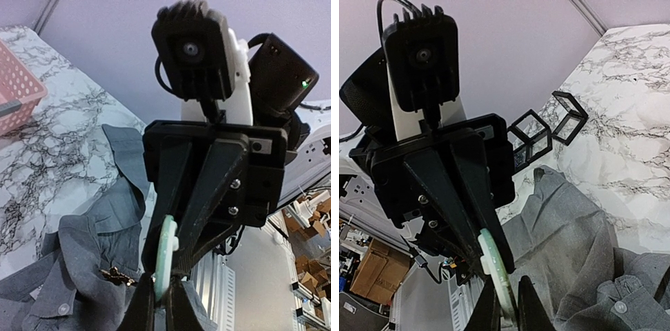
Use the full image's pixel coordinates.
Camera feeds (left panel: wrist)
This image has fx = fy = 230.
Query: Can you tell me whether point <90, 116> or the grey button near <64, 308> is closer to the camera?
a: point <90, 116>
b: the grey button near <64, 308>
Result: b
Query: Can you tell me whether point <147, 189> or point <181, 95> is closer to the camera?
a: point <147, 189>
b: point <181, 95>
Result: b
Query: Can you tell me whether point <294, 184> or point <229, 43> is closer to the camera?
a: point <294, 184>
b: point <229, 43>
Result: b
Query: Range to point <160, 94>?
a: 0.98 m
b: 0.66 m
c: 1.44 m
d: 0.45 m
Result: b
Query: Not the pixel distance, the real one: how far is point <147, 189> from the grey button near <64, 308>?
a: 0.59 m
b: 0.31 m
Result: b
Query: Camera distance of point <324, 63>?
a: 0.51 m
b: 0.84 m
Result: a
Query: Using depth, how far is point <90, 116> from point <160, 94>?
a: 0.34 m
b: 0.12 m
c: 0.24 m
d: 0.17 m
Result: c
